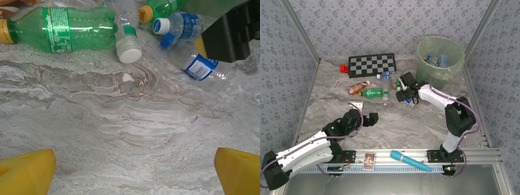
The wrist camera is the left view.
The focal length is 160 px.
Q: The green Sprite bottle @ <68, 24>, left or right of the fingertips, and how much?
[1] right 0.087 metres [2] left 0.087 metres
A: 2
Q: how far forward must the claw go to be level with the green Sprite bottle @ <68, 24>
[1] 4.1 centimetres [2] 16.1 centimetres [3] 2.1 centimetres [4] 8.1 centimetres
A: 2
